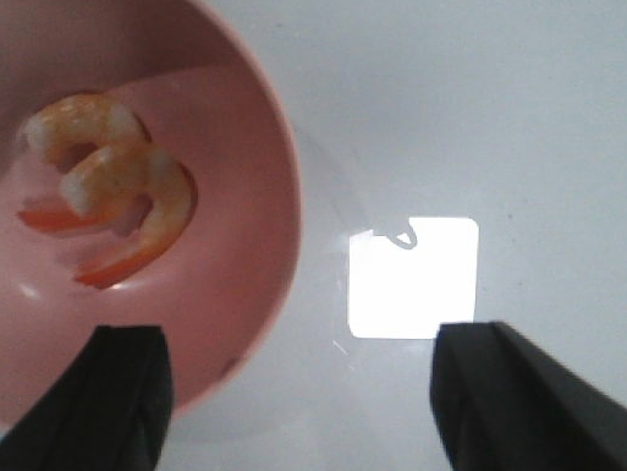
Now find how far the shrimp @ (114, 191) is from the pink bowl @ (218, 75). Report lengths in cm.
5.5 cm.
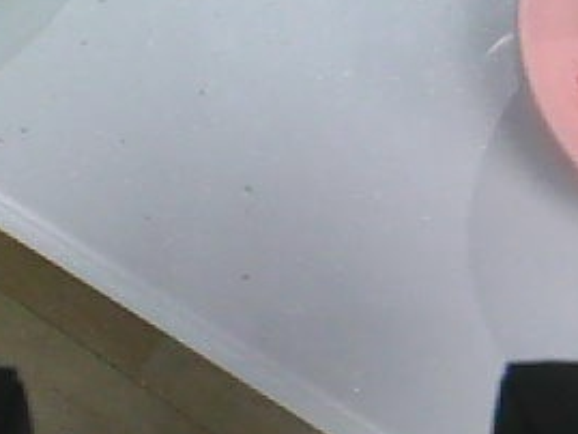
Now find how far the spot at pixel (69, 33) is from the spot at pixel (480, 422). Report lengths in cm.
18.5 cm.
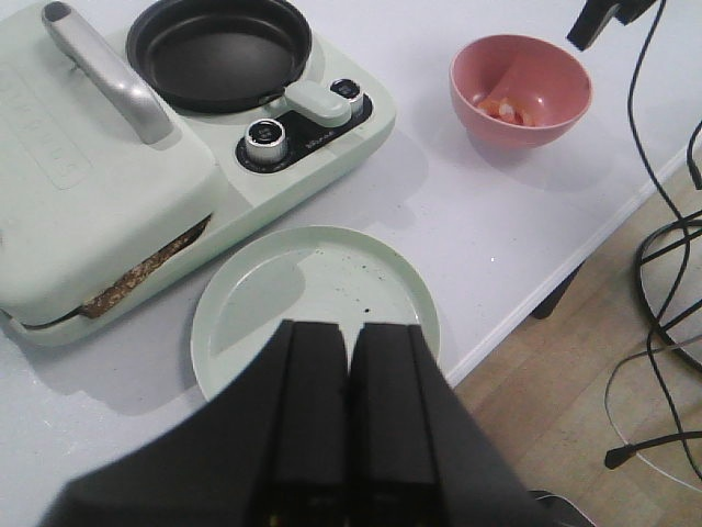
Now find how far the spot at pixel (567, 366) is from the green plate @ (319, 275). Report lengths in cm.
102.1 cm.
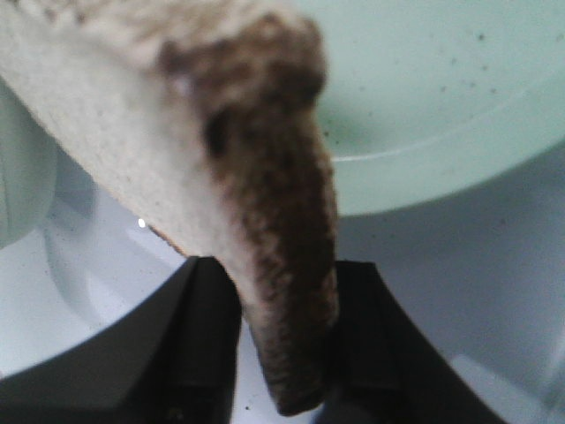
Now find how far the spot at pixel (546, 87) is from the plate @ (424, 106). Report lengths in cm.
2.5 cm.
